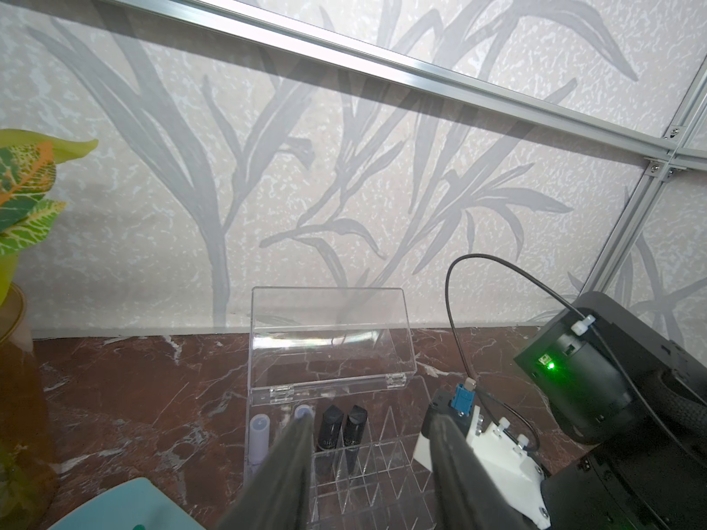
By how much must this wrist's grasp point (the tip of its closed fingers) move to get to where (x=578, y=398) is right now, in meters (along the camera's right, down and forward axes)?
(0.129, 0.025, 0.075)

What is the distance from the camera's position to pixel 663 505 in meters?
0.147

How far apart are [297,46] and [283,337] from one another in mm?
307

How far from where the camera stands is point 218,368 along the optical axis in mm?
415

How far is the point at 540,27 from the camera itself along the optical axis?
1.408 feet

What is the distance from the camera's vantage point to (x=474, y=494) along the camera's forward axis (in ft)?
0.200

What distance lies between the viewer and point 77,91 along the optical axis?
0.348 meters

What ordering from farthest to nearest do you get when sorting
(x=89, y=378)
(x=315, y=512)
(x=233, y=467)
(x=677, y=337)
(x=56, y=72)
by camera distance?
(x=677, y=337), (x=89, y=378), (x=56, y=72), (x=233, y=467), (x=315, y=512)

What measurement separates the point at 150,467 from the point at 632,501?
0.384 metres

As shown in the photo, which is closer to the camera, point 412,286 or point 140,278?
point 140,278

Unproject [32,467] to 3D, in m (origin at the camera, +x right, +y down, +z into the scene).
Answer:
(-0.250, 0.148, 0.248)

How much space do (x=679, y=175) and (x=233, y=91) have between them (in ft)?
2.675

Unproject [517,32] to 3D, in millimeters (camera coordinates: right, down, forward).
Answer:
(244, -323, 426)

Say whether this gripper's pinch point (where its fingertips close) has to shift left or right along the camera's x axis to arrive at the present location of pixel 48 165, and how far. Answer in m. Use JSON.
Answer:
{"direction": "left", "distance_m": 0.186}

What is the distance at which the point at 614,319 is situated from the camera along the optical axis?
0.541 feet

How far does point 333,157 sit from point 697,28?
26.54 inches

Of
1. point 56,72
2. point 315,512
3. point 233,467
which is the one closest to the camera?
point 315,512

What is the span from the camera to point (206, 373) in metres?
0.405

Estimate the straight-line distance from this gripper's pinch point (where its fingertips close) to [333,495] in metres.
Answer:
0.262

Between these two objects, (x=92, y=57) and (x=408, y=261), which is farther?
(x=408, y=261)

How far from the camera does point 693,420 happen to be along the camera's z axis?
5.32 inches

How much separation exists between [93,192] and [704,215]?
0.992m

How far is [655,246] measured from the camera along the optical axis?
58.8 cm

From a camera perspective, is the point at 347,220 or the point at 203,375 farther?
the point at 347,220

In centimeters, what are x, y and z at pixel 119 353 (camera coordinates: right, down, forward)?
(-30.5, 10.9, 40.9)

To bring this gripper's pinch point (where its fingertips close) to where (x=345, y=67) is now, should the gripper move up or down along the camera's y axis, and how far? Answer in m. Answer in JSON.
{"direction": "up", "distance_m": 0.276}

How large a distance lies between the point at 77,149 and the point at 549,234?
73.4cm
